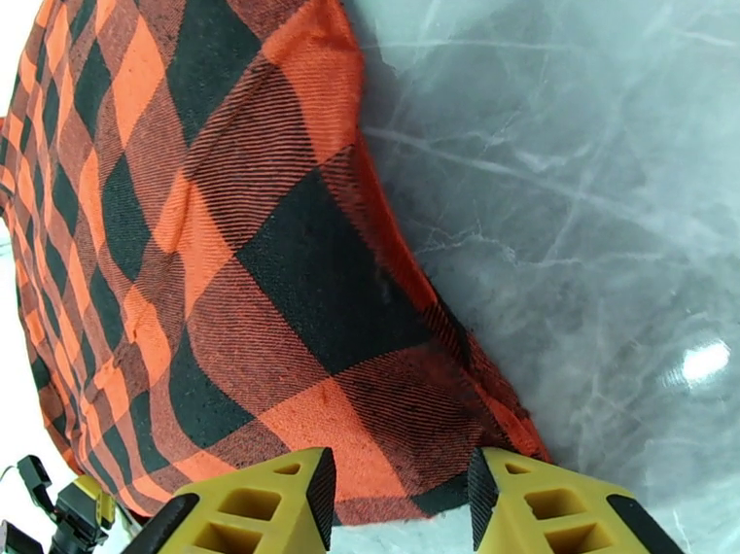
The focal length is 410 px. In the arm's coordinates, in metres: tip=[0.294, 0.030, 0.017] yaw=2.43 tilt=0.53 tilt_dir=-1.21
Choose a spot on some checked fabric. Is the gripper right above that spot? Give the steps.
Checked fabric: at (228, 304)
Going straight down, the gripper lands at: (411, 461)
Error right in the picture ≈ -0.050 m
Error up in the picture ≈ 0.033 m
Picture right, in the arm's axes = (cos(yaw), sin(yaw)) = (cos(2.43), sin(2.43)) = (-0.757, 0.653)
Picture up, in the arm's axes = (-sin(yaw), cos(yaw)) = (-0.653, -0.757)
Move = error right × picture right + error up × picture up = -0.050 × (-0.757, 0.653) + 0.033 × (-0.653, -0.757) = (0.016, -0.058) m
Target = tip + move = (0.294, 0.030) + (0.016, -0.058) = (0.310, -0.028) m
Length of the move = √(0.016² + (-0.058)²) = 0.060 m
Lined up (within 0.02 m)? 0.060 ≥ 0.02, so no
